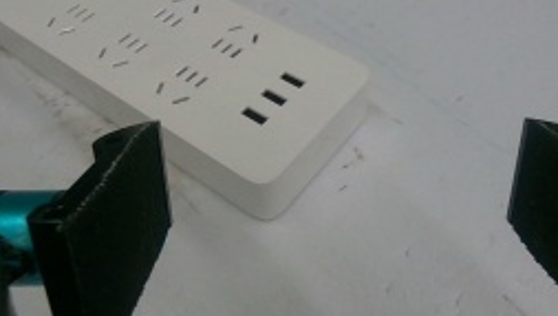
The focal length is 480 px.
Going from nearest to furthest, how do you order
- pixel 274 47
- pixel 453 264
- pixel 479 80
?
pixel 453 264 < pixel 274 47 < pixel 479 80

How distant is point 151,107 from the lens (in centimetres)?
22.3

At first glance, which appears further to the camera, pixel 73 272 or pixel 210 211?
pixel 210 211

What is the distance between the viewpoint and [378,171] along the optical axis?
23.0 cm

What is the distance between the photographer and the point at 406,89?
0.263 m

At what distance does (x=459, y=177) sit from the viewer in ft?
0.740

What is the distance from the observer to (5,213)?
3.27 inches

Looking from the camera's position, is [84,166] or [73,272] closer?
[73,272]

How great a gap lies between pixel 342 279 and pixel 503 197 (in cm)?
8.7

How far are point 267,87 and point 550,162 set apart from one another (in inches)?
5.84

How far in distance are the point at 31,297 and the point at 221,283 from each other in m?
0.078

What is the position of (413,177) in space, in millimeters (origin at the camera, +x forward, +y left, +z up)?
(227, -65, -10)

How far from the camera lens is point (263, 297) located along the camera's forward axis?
195 millimetres

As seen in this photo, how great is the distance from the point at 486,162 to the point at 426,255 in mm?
62

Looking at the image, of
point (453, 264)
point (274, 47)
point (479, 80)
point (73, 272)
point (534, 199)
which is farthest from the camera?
point (479, 80)

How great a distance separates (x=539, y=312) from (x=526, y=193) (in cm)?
10.8

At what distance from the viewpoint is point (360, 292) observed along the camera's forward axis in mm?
194

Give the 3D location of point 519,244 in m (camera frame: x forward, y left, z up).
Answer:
(0.203, -0.105, -0.038)

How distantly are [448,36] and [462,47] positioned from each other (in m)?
0.012

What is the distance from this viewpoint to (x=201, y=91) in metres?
0.227

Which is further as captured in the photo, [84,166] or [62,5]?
[62,5]

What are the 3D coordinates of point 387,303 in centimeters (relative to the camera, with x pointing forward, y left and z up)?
(19.0, -4.4, -5.9)

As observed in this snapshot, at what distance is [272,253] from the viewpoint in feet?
0.678
